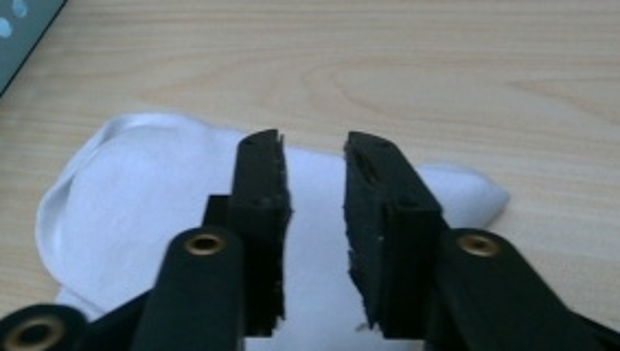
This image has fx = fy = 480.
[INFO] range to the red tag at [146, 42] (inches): no red tag in this image
